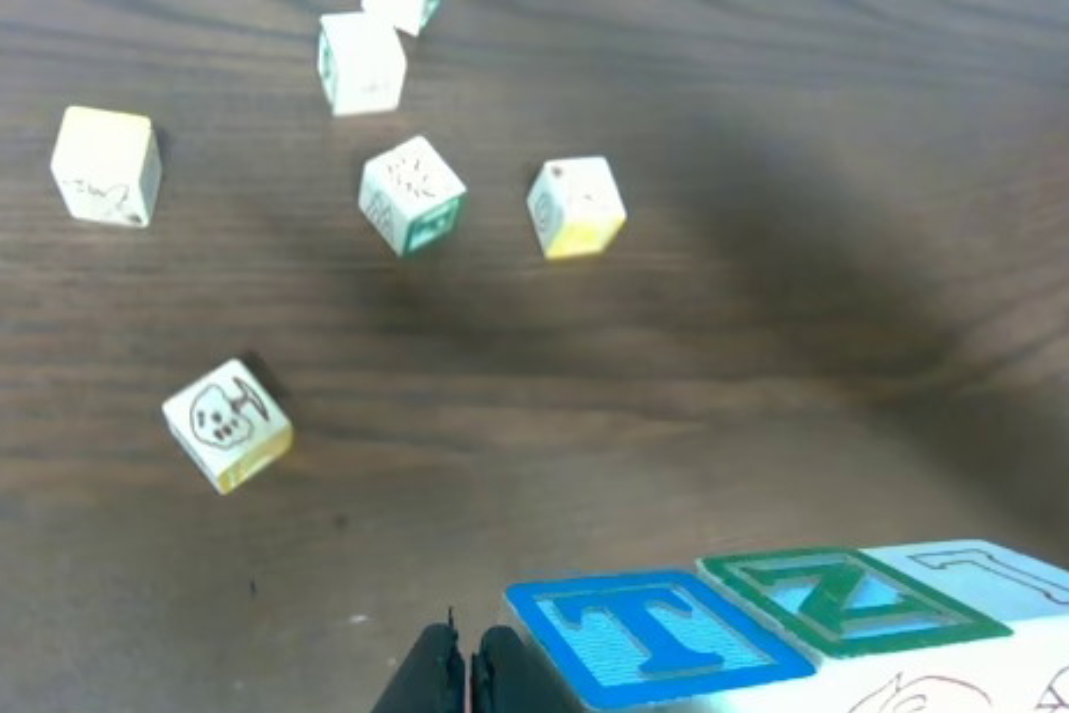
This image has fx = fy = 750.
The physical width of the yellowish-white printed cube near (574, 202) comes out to four centimetres.
